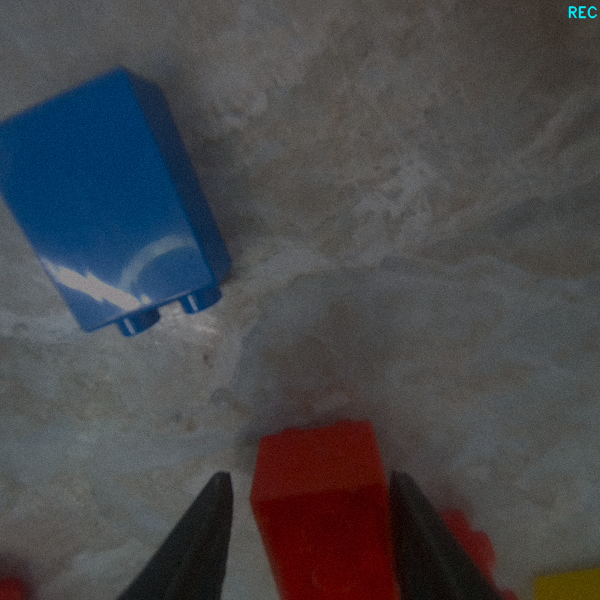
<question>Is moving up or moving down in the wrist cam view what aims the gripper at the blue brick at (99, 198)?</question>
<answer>up</answer>
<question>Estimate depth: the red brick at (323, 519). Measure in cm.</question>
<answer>7.9 centimeters</answer>
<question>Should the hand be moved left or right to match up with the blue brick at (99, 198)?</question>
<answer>left</answer>
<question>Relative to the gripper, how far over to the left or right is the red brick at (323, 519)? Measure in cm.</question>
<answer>0.4 centimeters right</answer>
